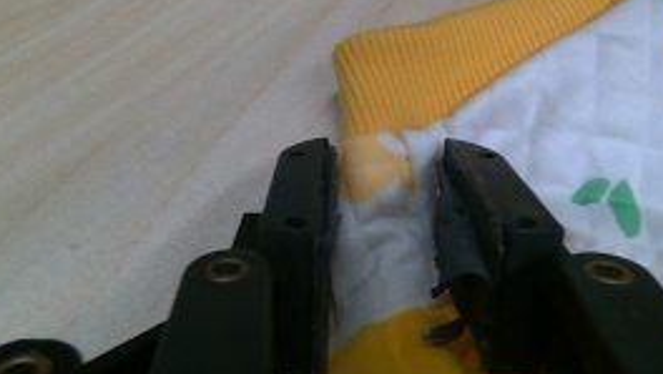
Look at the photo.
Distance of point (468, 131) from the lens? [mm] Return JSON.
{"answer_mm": 96}
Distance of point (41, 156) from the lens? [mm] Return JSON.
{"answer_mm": 119}
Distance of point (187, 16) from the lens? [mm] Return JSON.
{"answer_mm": 133}
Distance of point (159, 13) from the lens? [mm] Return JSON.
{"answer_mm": 134}
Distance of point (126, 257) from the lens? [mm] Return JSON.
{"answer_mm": 112}
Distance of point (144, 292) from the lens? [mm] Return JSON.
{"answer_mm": 110}
